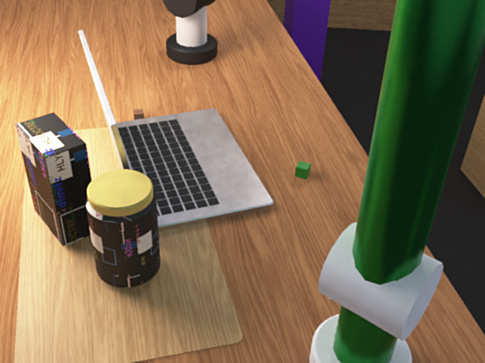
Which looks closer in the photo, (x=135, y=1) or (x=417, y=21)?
(x=417, y=21)

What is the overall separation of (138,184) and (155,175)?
23.0 centimetres

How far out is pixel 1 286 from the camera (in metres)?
0.783

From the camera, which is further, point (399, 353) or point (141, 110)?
point (141, 110)

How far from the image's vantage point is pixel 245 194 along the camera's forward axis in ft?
3.080

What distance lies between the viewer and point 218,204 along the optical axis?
0.917 metres

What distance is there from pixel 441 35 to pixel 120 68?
99.7 cm

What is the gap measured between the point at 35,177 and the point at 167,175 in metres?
0.222

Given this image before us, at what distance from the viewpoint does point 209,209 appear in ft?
2.971

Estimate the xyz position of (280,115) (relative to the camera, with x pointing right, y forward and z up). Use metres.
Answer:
(0.076, 1.166, 0.132)

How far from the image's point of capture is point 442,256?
1.911 m

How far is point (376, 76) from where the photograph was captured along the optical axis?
2.919 metres

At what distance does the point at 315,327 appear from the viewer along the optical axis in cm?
75.0

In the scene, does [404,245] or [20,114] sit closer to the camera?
[404,245]

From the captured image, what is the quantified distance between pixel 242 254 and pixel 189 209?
0.378ft

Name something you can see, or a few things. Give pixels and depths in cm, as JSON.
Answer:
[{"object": "box", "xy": [57, 175], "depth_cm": 77.5}, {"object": "block", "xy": [302, 169], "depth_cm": 99.0}]

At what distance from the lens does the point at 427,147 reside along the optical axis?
1.517 feet

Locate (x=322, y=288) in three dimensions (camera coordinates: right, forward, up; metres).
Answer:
(0.083, 0.612, -0.112)
